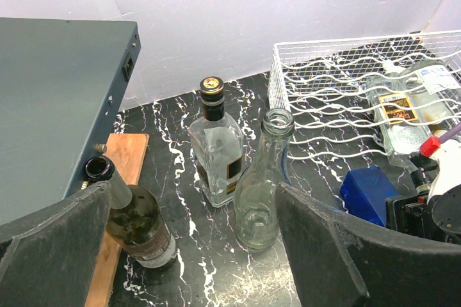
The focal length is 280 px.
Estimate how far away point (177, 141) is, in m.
0.639
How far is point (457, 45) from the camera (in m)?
0.691
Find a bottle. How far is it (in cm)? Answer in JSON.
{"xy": [215, 131], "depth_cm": 37.7}
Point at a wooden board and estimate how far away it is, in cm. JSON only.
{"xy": [126, 145], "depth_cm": 63.2}
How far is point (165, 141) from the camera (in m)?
0.643
